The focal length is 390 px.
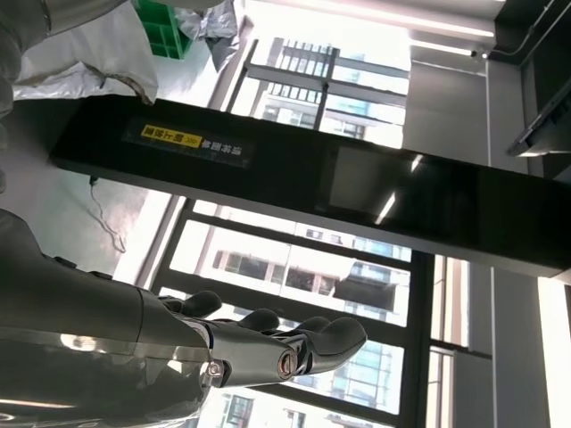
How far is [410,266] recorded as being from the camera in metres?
3.600

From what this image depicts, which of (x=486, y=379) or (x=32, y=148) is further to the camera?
(x=486, y=379)

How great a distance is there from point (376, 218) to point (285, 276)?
9.833 feet

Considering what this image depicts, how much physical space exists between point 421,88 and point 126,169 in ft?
14.469

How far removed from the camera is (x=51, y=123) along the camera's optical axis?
0.539 meters

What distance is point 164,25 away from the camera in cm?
69.9

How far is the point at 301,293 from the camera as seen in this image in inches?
134.19

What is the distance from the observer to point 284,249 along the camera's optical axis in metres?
3.620

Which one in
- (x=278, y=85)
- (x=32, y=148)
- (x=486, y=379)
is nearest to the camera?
(x=32, y=148)

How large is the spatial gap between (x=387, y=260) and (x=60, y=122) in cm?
337.3

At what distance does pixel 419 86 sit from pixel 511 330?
269.4cm

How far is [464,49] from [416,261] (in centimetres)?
249.8

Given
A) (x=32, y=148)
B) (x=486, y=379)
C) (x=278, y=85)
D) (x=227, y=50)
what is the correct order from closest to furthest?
(x=32, y=148)
(x=227, y=50)
(x=486, y=379)
(x=278, y=85)

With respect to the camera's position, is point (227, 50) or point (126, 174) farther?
point (227, 50)

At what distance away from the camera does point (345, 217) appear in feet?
1.771

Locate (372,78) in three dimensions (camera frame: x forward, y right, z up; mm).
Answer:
(4806, 1063, 1674)

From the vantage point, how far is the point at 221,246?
358.2 centimetres

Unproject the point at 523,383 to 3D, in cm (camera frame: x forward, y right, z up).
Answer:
(290.5, 175.5, -126.0)

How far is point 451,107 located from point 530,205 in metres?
4.067

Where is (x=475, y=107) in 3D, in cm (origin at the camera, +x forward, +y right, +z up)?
(422.6, 202.3, 114.1)

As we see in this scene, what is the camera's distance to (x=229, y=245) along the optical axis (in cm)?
359.7

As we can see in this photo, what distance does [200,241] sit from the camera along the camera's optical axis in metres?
3.483
